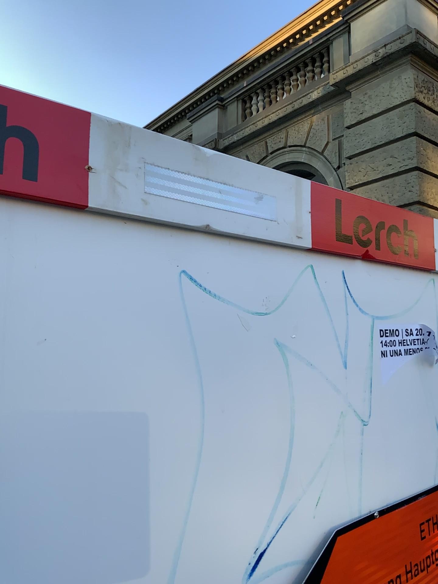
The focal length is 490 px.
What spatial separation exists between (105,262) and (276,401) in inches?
17.1

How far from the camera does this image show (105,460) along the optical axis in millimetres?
720

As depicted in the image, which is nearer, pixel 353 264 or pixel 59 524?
pixel 59 524

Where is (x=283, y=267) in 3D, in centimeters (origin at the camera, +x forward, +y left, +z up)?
(100, -13, 4)

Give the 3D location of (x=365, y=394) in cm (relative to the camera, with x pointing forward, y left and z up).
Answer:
(112, -34, -25)

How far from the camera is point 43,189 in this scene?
69 centimetres

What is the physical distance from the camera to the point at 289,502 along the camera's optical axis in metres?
0.95

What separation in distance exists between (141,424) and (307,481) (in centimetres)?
41

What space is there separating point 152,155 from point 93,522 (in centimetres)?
57

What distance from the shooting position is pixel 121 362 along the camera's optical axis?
0.75 metres

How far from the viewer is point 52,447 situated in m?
0.68

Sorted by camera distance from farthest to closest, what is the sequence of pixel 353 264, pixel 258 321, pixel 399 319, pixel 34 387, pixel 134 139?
pixel 399 319, pixel 353 264, pixel 258 321, pixel 134 139, pixel 34 387

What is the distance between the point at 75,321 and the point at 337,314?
613 millimetres

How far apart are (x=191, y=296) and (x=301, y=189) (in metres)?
0.36

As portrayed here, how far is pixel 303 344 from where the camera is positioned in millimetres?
1016

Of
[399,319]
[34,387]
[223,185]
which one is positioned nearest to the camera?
[34,387]

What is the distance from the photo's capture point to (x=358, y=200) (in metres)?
1.15

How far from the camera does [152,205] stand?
80 cm

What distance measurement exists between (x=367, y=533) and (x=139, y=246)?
0.79 metres

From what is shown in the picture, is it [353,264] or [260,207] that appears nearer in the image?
[260,207]

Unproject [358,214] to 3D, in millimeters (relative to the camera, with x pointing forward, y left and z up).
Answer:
(1159, -334, 170)

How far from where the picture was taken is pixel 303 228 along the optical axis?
1.02 meters

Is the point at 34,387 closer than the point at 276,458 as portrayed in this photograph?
Yes
